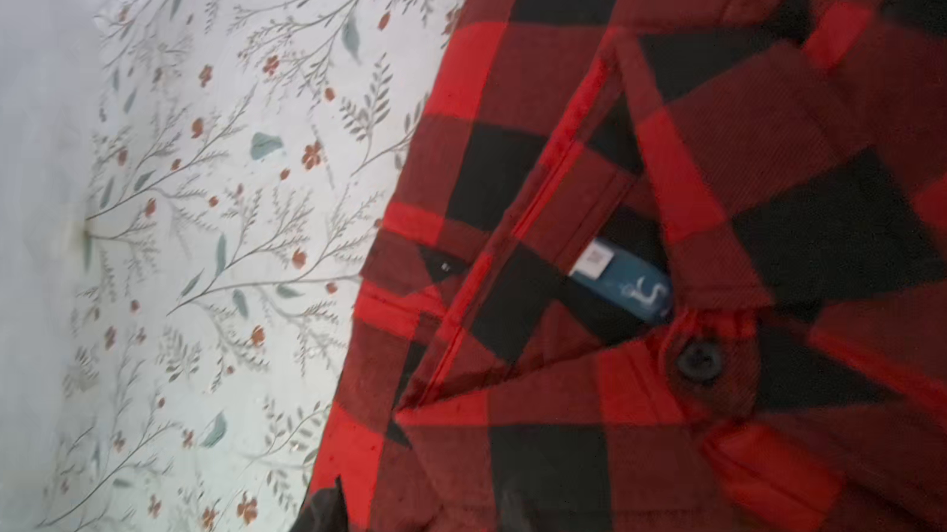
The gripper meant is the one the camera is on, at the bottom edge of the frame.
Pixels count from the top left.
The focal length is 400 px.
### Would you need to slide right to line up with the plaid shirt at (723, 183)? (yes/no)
yes

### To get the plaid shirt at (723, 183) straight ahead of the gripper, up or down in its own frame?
up

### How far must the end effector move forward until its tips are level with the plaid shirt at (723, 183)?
6.2 cm

